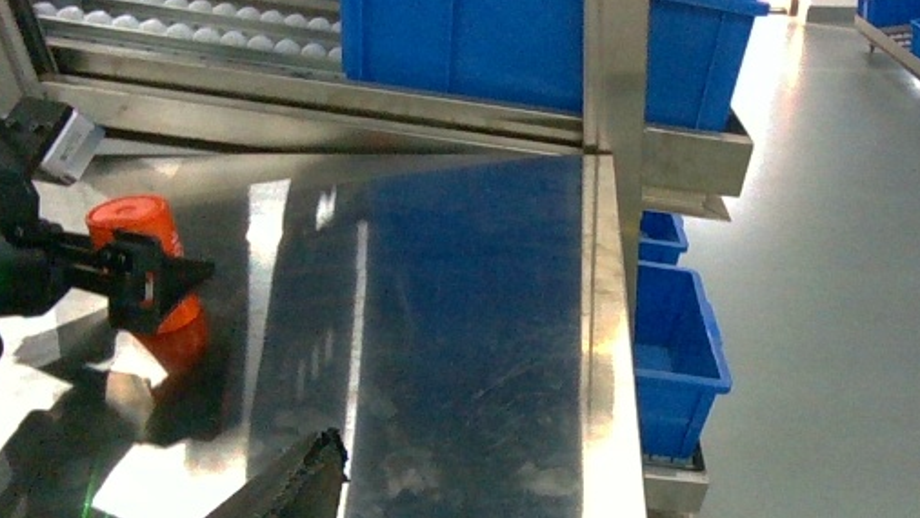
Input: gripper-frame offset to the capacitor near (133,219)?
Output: 28.4 cm left, 11.8 cm down, 32.8 cm forward
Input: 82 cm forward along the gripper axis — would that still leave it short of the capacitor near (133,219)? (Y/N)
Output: N
